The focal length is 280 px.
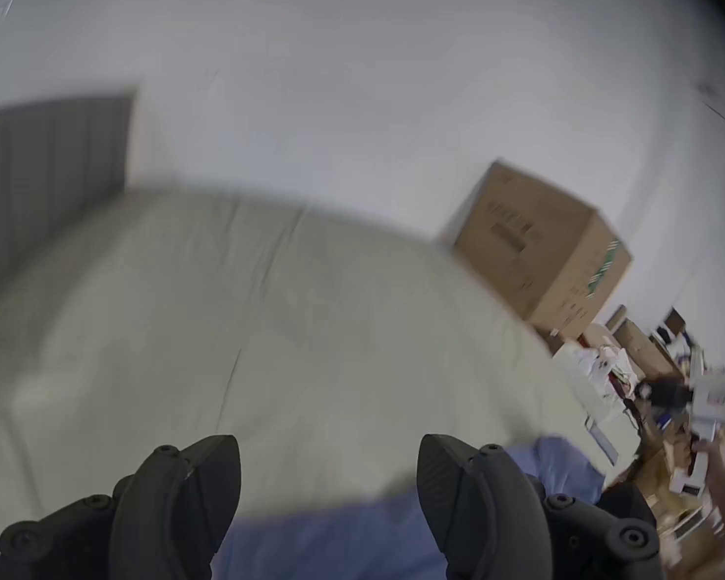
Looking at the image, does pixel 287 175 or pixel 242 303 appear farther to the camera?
pixel 287 175

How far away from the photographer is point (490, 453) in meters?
0.079

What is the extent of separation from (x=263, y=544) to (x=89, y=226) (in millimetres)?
880

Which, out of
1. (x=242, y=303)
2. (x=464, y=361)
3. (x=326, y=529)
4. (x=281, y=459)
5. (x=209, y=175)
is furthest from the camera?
(x=209, y=175)

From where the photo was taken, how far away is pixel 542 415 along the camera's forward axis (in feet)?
1.752

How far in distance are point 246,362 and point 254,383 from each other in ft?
0.132

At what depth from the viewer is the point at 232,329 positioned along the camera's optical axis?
43.1 centimetres

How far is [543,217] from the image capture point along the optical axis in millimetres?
917

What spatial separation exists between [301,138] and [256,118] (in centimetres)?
18.4

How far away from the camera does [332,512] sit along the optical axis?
246 mm

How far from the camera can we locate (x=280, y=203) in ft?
3.510

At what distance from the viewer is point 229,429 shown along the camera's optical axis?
0.938 ft

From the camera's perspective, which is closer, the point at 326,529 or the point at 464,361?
the point at 326,529

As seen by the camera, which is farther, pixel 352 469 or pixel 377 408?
pixel 377 408

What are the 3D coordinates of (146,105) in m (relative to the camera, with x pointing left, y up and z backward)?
(0.756, 0.720, -0.678)

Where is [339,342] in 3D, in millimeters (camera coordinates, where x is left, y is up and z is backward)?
(41, -95, -503)

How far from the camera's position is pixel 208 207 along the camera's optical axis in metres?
0.838

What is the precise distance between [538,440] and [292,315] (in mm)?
576

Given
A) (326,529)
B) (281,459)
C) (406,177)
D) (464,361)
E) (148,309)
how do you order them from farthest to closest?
(406,177), (464,361), (148,309), (281,459), (326,529)

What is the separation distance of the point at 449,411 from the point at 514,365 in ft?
1.113

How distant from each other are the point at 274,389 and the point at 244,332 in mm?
123

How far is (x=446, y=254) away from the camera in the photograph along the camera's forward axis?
1.308 m

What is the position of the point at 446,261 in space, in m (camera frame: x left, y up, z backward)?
(-0.374, 0.131, -1.215)
